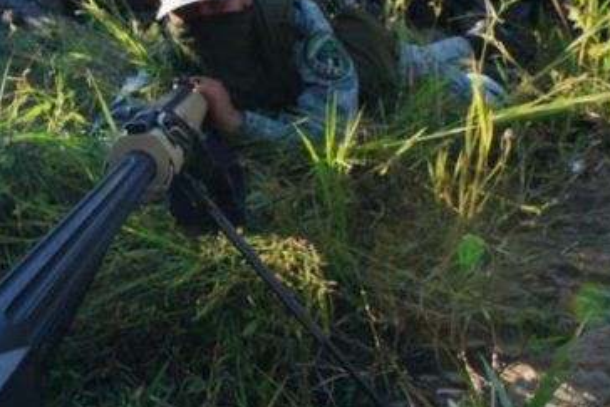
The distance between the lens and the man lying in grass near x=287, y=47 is 97.8 inches.
